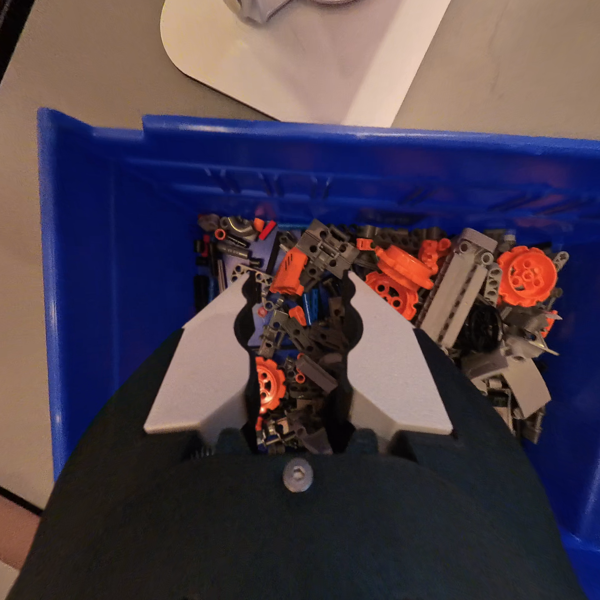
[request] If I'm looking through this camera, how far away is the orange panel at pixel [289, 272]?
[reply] 6.4 in from the camera.
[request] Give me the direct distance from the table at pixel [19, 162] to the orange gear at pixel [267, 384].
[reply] My estimate is 9.6 in.
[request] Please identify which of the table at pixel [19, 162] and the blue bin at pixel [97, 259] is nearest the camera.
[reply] That would be the blue bin.
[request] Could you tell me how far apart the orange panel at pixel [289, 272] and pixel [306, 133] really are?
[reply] 3.6 in or so.
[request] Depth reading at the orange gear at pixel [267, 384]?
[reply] It's 7.3 in away.
